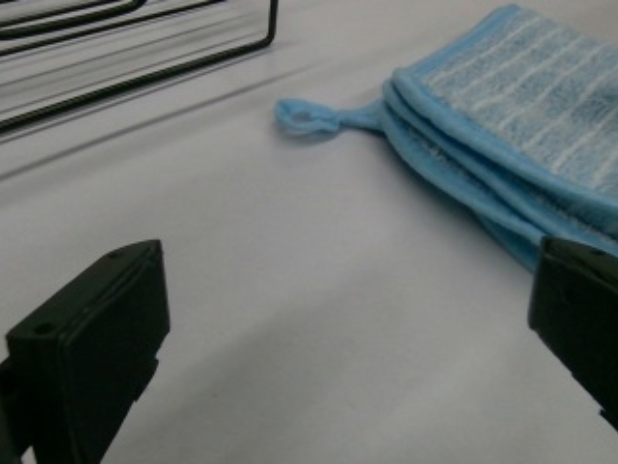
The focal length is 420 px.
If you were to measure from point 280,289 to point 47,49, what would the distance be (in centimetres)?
17.7

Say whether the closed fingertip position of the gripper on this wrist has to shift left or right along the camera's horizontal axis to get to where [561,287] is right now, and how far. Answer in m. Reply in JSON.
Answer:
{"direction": "right", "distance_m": 0.036}

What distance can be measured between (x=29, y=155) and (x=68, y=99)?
3.5cm

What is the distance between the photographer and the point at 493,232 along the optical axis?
0.554ft

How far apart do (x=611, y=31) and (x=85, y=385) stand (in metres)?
0.352

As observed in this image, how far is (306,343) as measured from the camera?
13.6 centimetres

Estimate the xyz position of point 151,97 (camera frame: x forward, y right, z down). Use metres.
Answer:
(0.195, -0.074, -0.063)

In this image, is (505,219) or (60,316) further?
(505,219)

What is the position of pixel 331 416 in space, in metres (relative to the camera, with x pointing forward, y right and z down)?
(0.124, 0.007, 0.055)

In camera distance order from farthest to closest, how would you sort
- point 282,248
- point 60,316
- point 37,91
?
point 37,91, point 282,248, point 60,316

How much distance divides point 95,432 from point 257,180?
4.71 inches

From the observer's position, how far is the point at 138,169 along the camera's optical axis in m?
0.170

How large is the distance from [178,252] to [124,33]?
0.143 meters

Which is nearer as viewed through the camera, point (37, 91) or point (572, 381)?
point (572, 381)

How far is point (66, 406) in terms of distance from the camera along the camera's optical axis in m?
0.060

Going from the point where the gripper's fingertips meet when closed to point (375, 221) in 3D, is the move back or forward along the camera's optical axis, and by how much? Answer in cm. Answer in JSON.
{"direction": "forward", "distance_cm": 5.4}

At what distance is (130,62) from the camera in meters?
0.208

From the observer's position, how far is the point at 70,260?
14.4cm

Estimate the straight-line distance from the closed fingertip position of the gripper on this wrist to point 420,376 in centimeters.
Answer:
5.2

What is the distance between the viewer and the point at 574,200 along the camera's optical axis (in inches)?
6.14

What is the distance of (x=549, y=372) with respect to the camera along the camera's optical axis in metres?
0.138

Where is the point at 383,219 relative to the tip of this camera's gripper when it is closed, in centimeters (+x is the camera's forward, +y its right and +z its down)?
(5.6, 2.0, -1.2)

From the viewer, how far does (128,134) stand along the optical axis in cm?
18.0

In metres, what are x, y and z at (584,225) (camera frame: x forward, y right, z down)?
(0.160, 0.105, -0.003)

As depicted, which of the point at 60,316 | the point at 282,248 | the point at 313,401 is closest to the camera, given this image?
the point at 60,316

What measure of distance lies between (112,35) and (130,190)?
0.358 feet

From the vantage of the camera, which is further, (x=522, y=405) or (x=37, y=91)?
(x=37, y=91)
